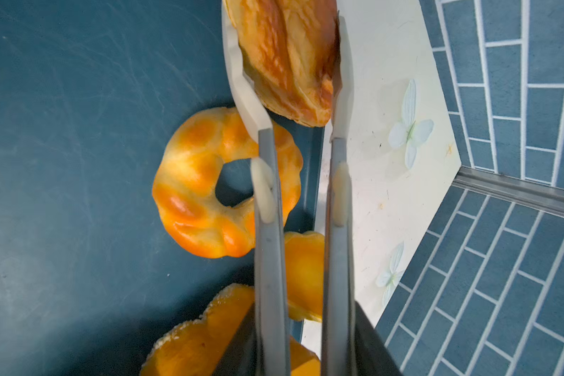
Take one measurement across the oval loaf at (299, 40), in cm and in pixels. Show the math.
Actual span ≈ 4.6 cm
Endpoints: (238, 40), (337, 40)
Span in pixels = 337 - 238 = 99 px
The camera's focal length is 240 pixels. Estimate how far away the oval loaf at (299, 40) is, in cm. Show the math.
Distance = focal length * actual span / span in pixels = 240 * 4.6 / 99 = 11.2 cm
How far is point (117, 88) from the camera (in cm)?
13.1
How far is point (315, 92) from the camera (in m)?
0.118
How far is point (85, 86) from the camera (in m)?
0.123
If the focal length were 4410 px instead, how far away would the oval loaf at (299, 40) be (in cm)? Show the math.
Distance = focal length * actual span / span in pixels = 4410 * 4.6 / 99 = 204.9 cm
